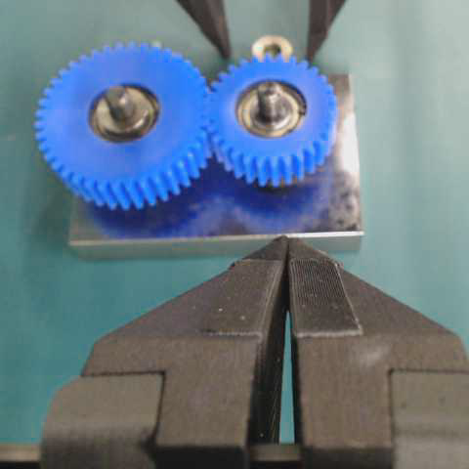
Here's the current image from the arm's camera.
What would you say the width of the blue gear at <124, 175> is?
roughly 8.0cm

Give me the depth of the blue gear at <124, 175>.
roughly 28.2cm

